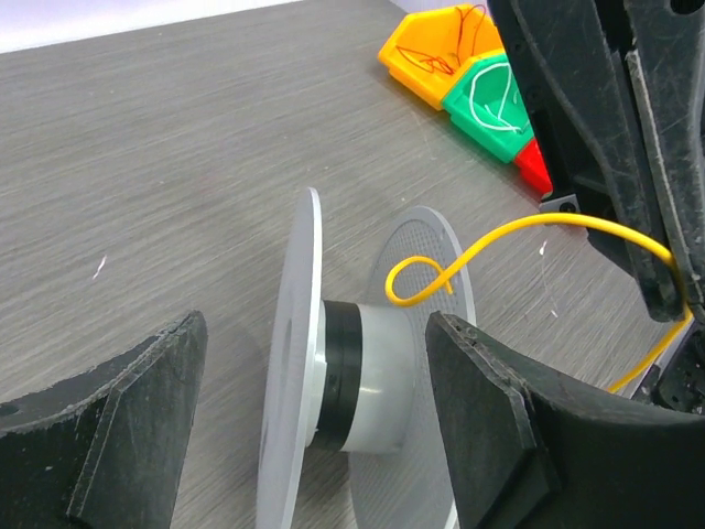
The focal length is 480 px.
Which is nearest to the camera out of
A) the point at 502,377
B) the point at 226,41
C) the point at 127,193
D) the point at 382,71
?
the point at 502,377

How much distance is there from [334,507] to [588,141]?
11.09 inches

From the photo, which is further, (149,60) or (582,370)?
(149,60)

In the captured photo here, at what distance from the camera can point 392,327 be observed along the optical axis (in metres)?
0.247

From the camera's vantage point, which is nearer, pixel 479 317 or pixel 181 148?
pixel 479 317

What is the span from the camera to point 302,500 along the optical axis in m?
0.314

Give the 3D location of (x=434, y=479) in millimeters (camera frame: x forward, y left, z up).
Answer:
(204, -35, -92)

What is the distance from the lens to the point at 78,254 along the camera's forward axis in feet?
1.258

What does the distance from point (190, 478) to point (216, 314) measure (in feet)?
0.414

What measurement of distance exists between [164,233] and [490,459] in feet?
1.256

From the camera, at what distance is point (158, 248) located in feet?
1.337

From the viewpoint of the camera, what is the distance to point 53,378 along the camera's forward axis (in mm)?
319

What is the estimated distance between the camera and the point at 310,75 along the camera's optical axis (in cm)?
63.8

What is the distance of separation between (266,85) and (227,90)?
0.172 feet

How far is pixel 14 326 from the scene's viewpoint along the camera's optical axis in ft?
1.096

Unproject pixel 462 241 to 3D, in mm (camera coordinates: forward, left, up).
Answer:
(508, -115, 24)

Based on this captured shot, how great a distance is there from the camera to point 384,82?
2.213ft

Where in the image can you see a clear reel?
(349,374)
